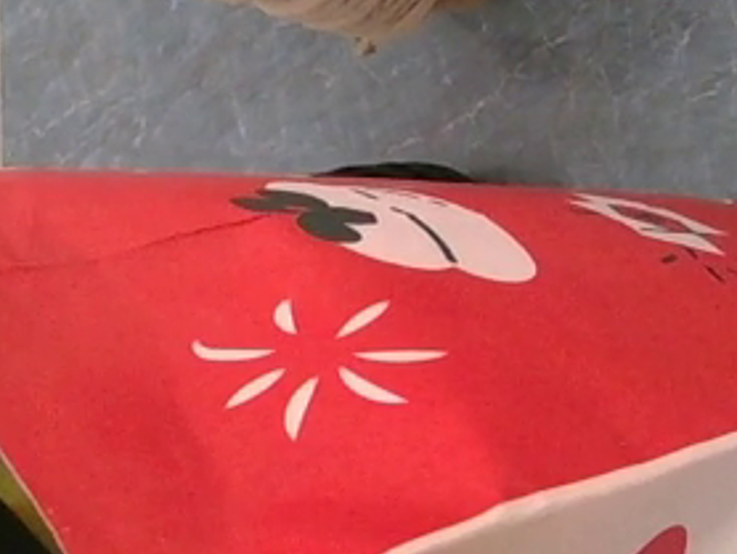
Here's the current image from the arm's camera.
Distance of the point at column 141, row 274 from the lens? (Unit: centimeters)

Maybe 10.4 cm.

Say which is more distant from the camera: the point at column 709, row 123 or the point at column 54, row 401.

I think the point at column 709, row 123.

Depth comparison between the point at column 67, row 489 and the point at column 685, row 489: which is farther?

Farther: the point at column 685, row 489

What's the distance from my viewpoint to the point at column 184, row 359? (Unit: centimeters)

I'd say 9.3 cm.

